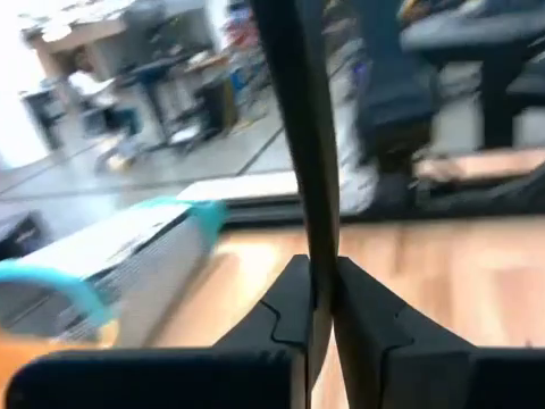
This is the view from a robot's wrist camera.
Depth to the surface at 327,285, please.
I'd say 9 cm.
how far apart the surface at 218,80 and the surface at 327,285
Roughly 430 cm in a straight line.
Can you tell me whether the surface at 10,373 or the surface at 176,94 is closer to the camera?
Closer: the surface at 10,373
